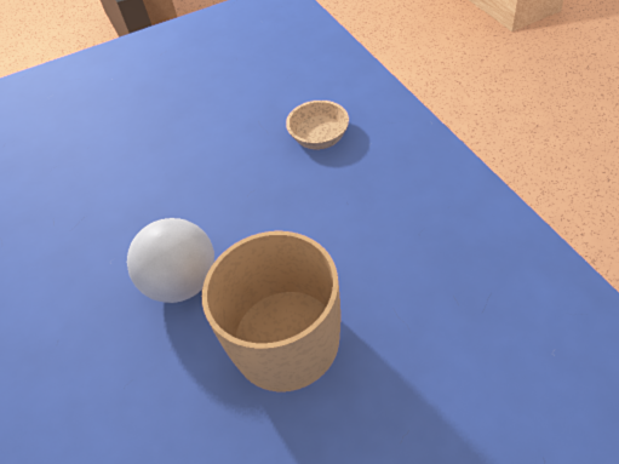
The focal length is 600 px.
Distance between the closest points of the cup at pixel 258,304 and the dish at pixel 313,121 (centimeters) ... 15.8
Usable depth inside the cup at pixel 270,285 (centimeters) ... 7.2
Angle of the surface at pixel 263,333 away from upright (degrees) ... 90
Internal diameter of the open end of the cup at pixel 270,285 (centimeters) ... 8.5
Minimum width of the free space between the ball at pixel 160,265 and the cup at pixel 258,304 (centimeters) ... 2.9
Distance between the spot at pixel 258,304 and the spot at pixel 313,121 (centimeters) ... 22.1
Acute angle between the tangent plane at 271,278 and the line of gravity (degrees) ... 5
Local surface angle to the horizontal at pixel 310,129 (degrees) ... 0
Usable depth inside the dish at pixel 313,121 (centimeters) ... 1.4
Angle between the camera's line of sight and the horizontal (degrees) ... 52
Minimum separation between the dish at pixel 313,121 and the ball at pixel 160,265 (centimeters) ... 14.3
